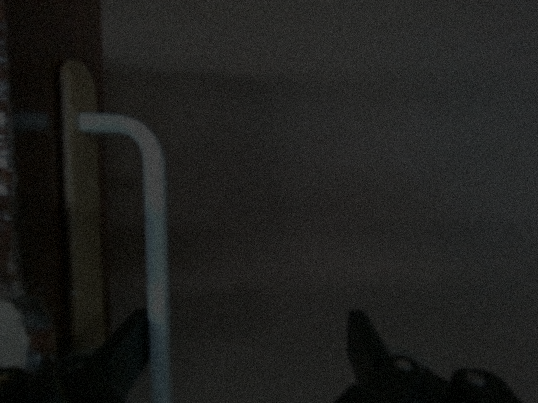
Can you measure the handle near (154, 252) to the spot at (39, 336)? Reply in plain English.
That's roughly 4.7 cm.
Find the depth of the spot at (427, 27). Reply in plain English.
About 29.4 cm.
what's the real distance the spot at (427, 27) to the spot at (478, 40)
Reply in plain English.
5.0 cm
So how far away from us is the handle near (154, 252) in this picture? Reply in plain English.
13.2 cm from the camera.
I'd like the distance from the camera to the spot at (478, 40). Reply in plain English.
Close to 29.9 cm.
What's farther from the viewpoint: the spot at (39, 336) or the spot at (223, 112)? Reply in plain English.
Farther: the spot at (223, 112)
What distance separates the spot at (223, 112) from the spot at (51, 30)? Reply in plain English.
Just about 16.1 cm.
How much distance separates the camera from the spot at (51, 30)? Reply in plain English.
It's about 12.5 cm away.
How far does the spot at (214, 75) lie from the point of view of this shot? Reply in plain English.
I'd say 27.7 cm.
